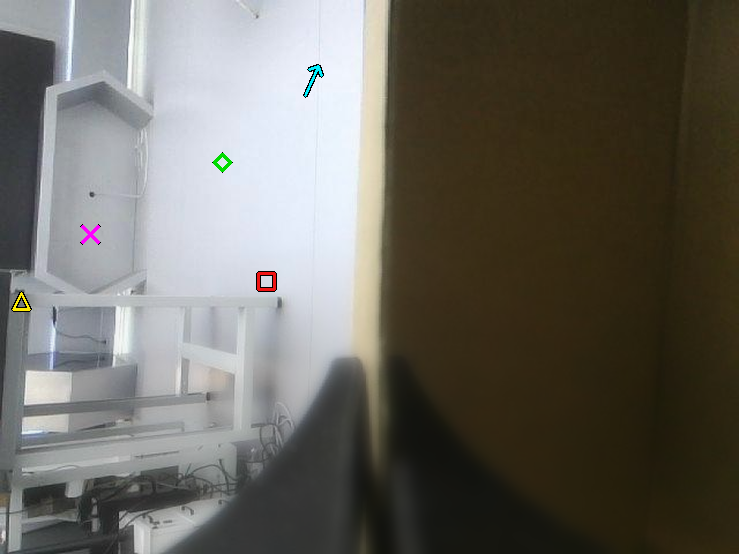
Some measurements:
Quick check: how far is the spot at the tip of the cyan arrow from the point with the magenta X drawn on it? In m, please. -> 3.16 m
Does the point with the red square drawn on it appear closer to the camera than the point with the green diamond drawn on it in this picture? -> Yes
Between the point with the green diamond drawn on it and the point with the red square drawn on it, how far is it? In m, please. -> 0.97 m
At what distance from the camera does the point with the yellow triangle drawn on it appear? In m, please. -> 1.94 m
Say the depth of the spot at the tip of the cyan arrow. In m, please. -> 2.40 m
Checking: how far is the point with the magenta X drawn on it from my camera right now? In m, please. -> 4.72 m
